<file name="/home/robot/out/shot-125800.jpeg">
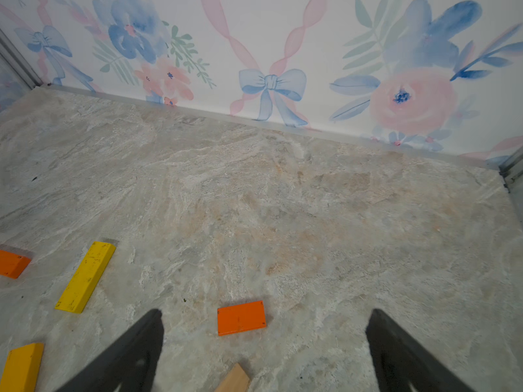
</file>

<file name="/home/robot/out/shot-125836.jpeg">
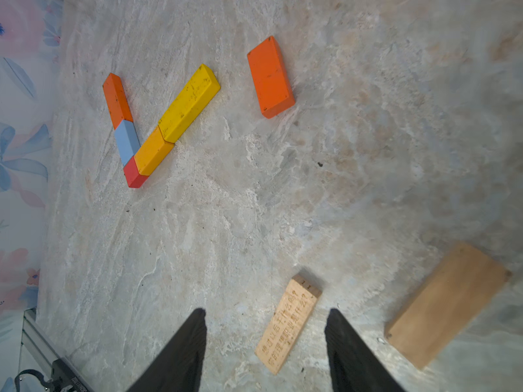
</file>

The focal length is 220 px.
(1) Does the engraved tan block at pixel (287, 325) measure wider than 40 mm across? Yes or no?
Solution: no
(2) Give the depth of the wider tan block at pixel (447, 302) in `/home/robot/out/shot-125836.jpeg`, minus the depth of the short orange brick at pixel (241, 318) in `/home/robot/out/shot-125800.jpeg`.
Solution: -149 mm
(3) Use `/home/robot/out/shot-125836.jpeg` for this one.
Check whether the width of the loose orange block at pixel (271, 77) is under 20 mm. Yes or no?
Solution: no
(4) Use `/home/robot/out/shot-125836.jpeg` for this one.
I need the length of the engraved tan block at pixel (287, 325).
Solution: 79 mm
